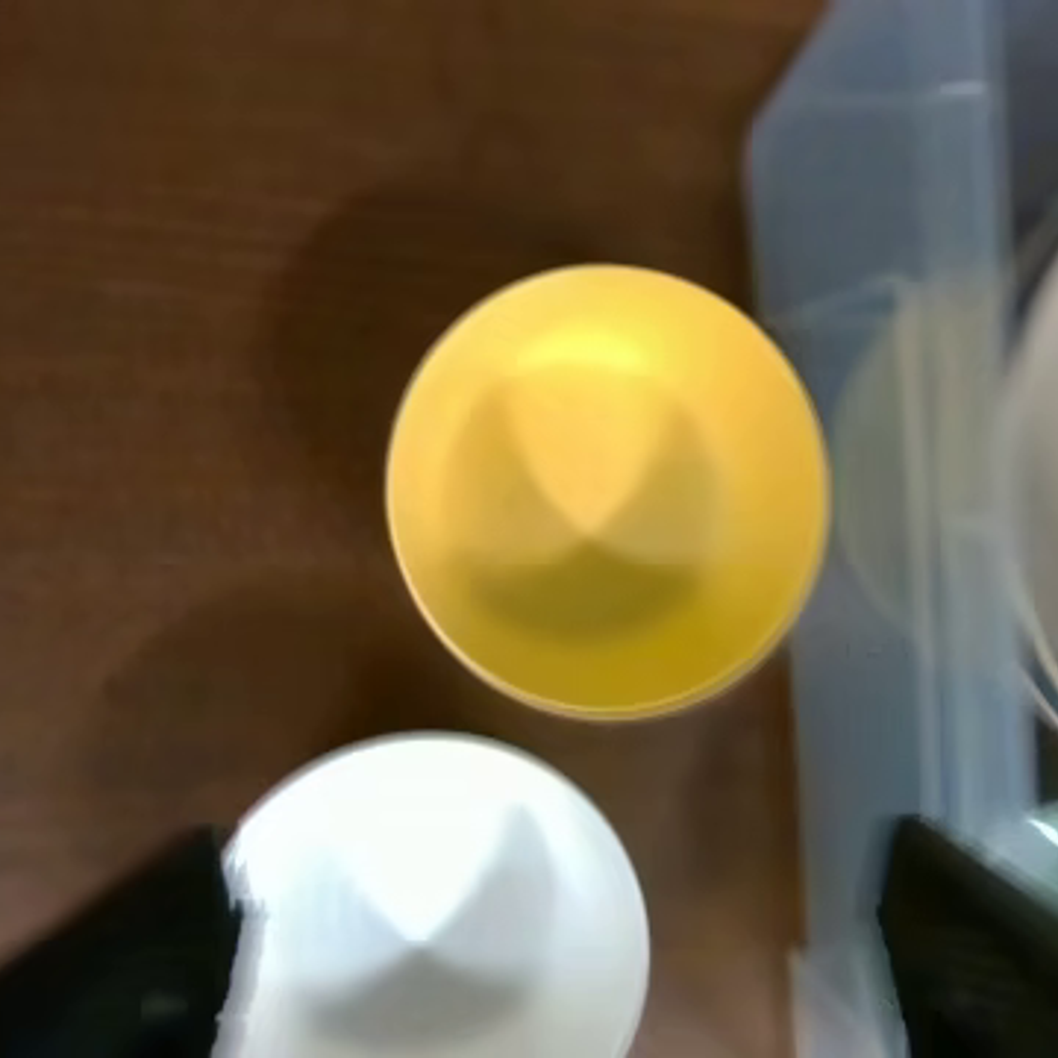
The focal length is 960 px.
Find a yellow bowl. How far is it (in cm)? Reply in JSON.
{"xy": [606, 454], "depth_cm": 30.1}
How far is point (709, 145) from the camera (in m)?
0.31
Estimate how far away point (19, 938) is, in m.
0.27
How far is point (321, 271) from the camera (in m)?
0.28
